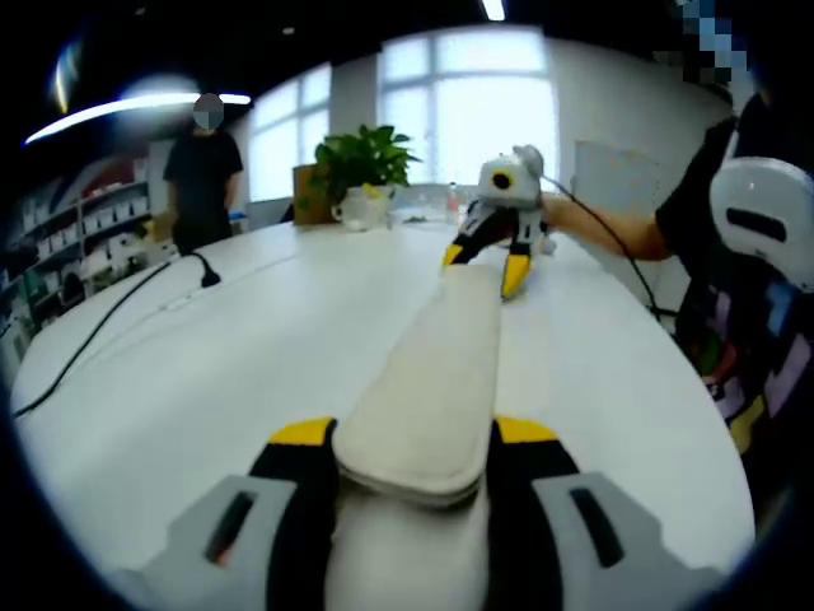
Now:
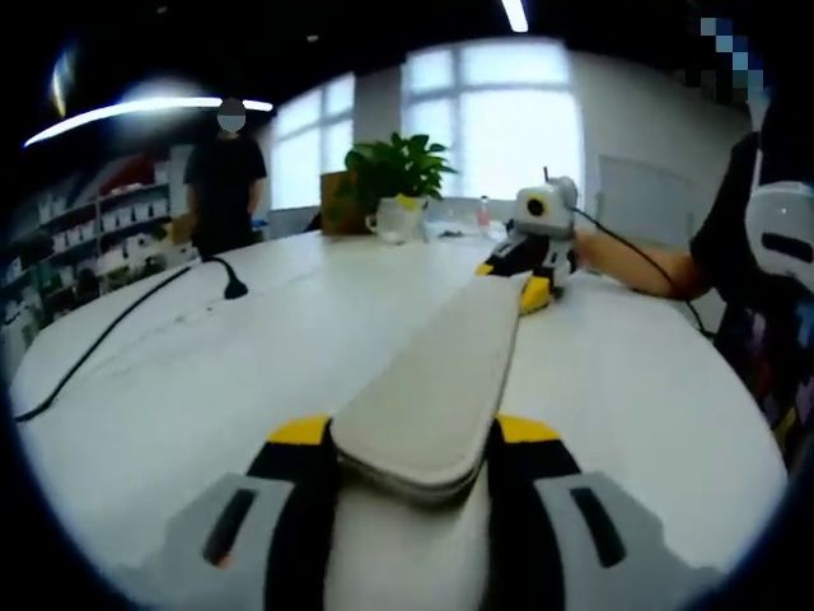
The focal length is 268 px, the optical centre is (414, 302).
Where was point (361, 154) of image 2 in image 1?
[329, 147]
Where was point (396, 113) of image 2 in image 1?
[371, 102]
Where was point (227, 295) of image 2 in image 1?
[203, 285]
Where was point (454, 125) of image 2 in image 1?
[429, 112]
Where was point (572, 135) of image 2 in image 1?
[548, 121]
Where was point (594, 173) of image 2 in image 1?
[569, 158]
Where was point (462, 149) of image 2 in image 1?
[436, 136]
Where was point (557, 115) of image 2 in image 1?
[533, 101]
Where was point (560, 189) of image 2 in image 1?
moved
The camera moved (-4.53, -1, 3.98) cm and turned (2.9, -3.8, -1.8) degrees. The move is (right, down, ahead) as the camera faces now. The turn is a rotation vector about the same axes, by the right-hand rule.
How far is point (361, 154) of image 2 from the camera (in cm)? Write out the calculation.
Same point in image 1: (329, 147)
Lens distortion: too large to triangulate
Depth ≈ 76.4 cm
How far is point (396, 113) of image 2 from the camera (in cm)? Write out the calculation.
Same point in image 1: (371, 102)
Lens distortion: too large to triangulate
Depth ≈ 231.3 cm
